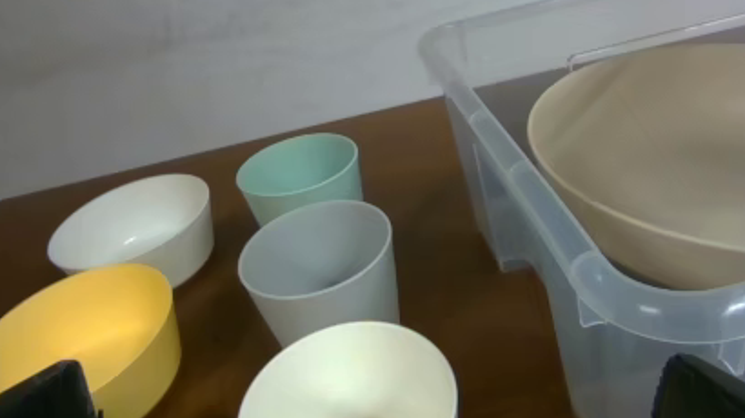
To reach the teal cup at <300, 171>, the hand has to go left.
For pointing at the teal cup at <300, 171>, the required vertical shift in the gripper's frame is down.
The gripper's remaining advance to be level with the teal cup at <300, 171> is 29.0 cm.
